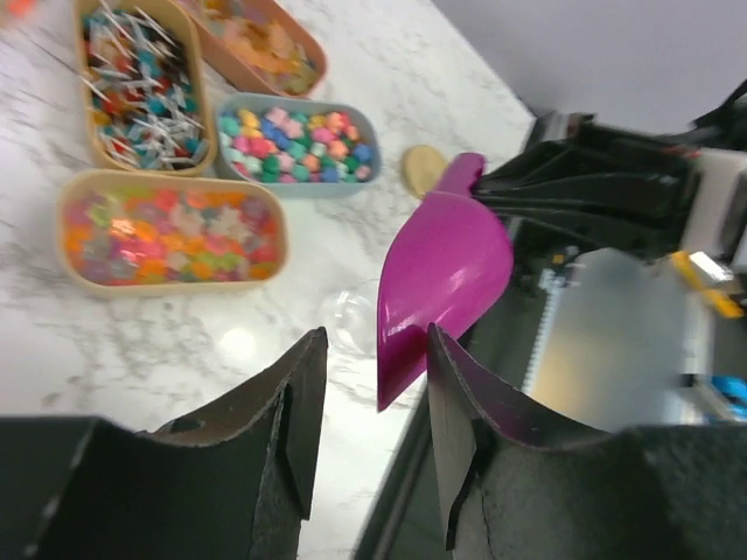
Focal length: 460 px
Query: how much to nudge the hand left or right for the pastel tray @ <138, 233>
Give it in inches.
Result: About 8.3 inches left, I think.
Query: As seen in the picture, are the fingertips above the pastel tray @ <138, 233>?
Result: No.
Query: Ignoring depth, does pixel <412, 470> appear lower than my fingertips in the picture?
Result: Yes.
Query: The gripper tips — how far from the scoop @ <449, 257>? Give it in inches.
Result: Around 2.1 inches, I'd say.
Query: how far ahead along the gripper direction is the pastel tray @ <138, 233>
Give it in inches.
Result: Approx. 8.1 inches.
